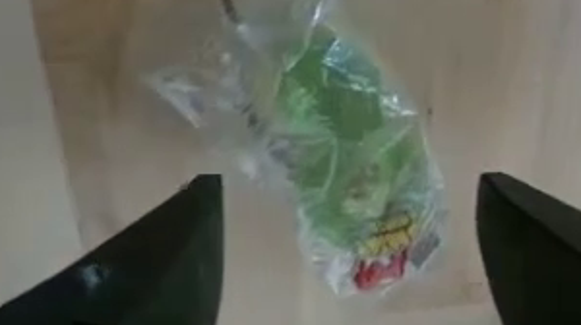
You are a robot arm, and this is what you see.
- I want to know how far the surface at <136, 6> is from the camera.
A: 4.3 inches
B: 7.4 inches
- A
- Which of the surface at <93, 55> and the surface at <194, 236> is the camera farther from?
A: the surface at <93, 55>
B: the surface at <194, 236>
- A
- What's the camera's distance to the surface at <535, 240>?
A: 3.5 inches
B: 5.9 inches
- A
